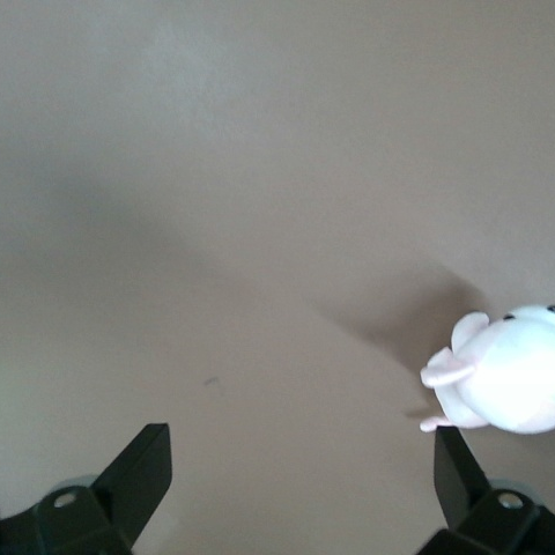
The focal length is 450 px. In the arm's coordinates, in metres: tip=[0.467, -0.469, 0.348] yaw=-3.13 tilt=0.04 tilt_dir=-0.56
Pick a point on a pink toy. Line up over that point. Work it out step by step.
Pink toy: pixel (510, 375)
Going straight down, the gripper lands at: (333, 316)
Offset right in the image ≈ 0.144 m
Offset up in the image ≈ -0.027 m
Image right, in the arm's axes = (cos(yaw), sin(yaw)) = (cos(-3.13), sin(-3.13)) = (-1.000, -0.012)
Image up, in the arm's axes = (-sin(yaw), cos(yaw)) = (0.012, -1.000)
Move = offset right × image right + offset up × image up = 0.144 × (-1.000, -0.012) + (-0.027) × (0.012, -1.000) = (-0.144, 0.025) m
Target = tip + move = (0.467, -0.469) + (-0.144, 0.025) = (0.323, -0.444) m
Distance to move = √((-0.144)² + 0.025²) = 0.146 m
Lined up already (within 0.02 m)? 0.146 ≥ 0.02, so no
